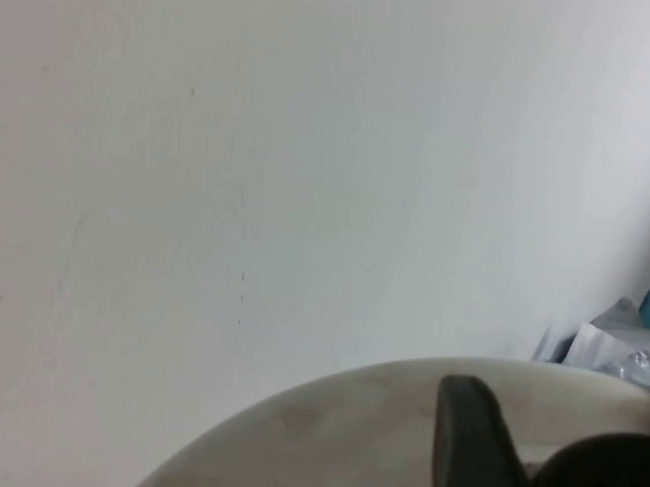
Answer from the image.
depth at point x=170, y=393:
51.3 centimetres
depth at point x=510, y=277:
90.6 centimetres
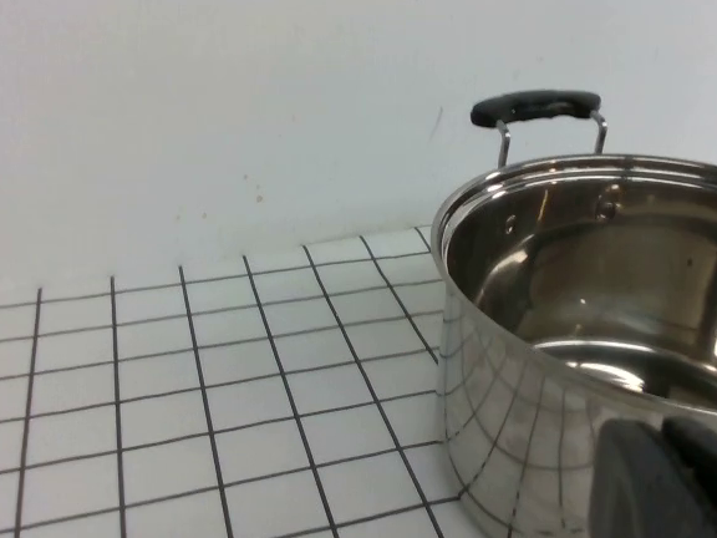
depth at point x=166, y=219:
51.4 centimetres
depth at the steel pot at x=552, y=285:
44.1 centimetres
